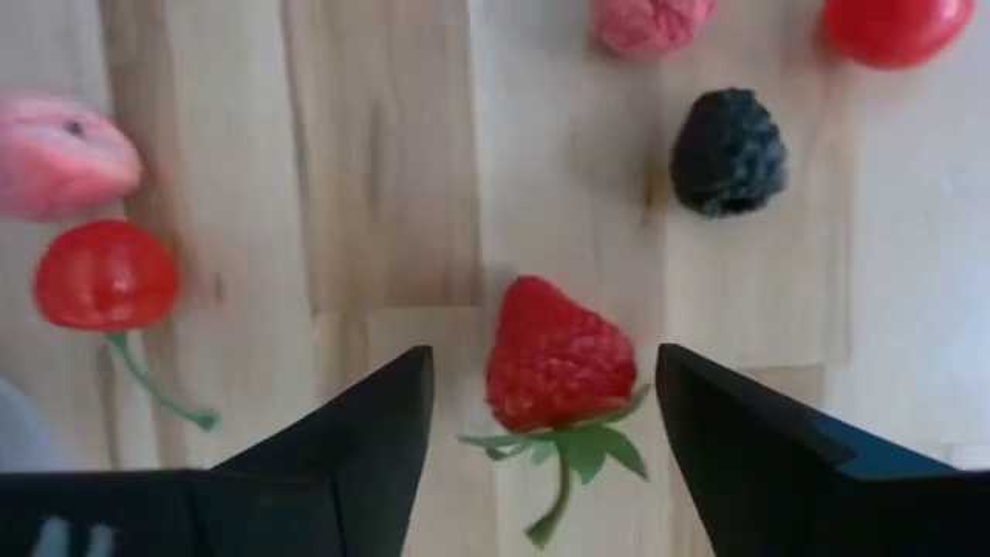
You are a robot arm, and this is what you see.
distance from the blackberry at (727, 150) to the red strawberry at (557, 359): 5.4 centimetres
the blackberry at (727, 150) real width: 2.2 centimetres
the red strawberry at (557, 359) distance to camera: 9.7 centimetres
